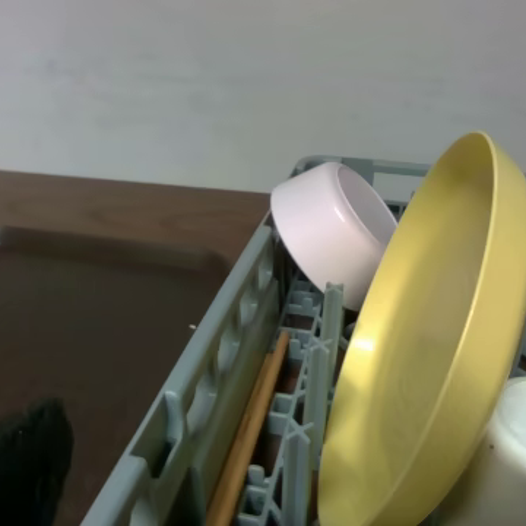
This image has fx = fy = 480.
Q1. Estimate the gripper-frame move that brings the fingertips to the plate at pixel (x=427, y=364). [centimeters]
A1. right: 6.5, then down: 7.4, then forward: 12.2

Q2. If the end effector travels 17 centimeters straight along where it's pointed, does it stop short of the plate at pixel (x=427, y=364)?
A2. no

